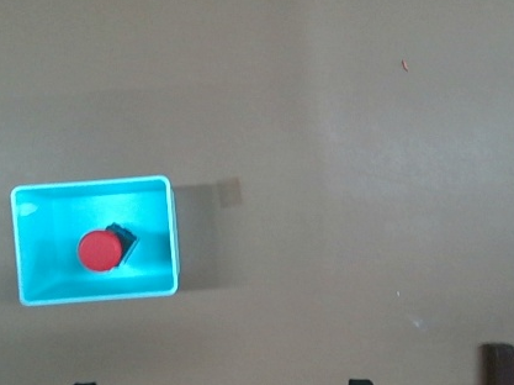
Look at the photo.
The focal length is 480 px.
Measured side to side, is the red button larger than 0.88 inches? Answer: Yep.
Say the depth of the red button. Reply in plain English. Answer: It's roughly 16.8 inches from the lens.
